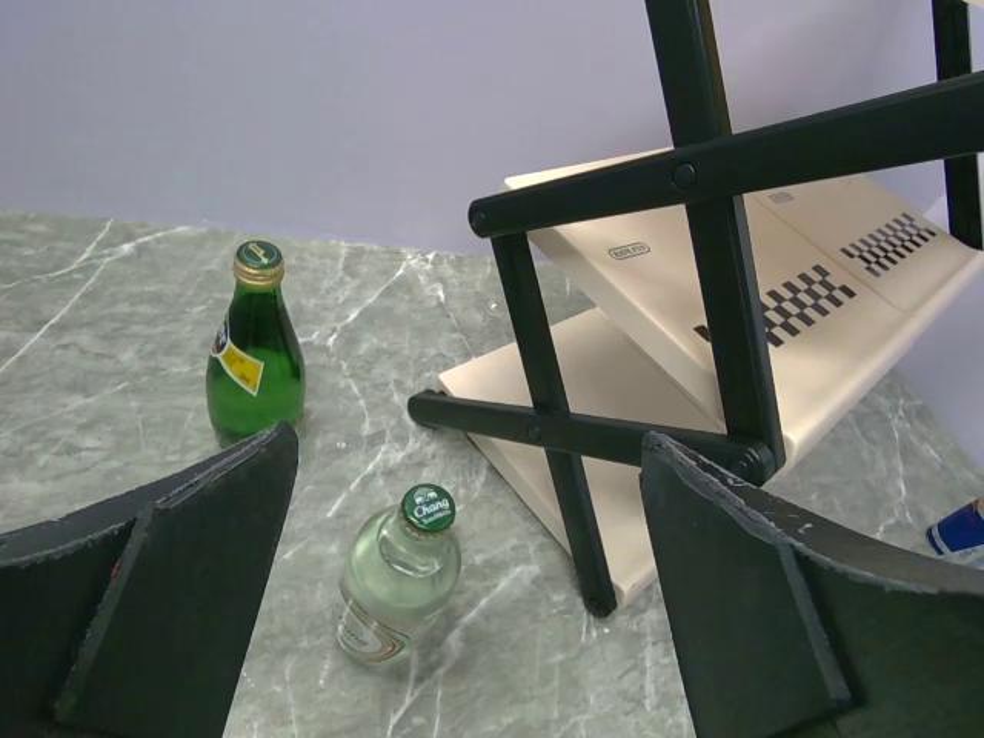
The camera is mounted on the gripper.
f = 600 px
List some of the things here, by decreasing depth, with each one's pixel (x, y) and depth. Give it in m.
- blue can: [958, 537], 0.602 m
- green glass bottle: [255, 363], 0.388 m
- clear glass bottle: [403, 565], 0.315 m

